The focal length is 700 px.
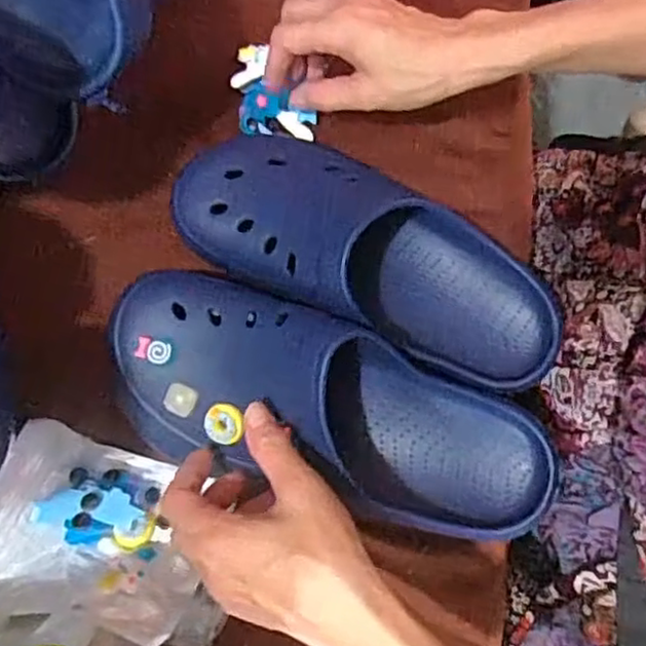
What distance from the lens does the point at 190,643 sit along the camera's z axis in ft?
1.494

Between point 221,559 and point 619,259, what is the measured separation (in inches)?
12.79

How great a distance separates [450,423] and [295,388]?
10.6 centimetres

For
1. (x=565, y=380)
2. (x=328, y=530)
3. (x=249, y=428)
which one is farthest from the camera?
(x=565, y=380)

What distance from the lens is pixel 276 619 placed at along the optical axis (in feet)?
1.109

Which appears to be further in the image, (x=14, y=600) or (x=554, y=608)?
(x=554, y=608)

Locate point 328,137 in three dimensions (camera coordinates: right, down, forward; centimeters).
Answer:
(0.4, -13.3, 49.5)

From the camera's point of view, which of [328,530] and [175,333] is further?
[175,333]

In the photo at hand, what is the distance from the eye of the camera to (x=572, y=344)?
1.574 feet

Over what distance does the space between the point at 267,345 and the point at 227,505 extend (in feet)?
0.304

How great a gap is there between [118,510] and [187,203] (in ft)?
0.632

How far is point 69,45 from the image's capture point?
15.43 inches

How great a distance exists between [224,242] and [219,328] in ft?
0.183

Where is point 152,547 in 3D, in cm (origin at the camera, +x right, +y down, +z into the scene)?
(-10.2, 13.5, 43.8)

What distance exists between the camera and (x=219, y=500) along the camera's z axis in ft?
1.336

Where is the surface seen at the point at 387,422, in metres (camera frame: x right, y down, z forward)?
(0.041, 0.062, 0.444)

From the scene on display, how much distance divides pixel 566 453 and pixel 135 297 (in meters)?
0.299

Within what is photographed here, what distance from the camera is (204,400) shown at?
16.69 inches

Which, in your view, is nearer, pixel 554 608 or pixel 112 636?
pixel 112 636

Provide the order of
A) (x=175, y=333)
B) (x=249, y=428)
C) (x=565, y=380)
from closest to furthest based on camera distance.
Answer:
(x=249, y=428) < (x=175, y=333) < (x=565, y=380)

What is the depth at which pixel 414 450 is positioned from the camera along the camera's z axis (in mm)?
439

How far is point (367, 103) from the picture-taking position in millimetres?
440

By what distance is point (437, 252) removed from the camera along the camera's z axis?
1.489 feet
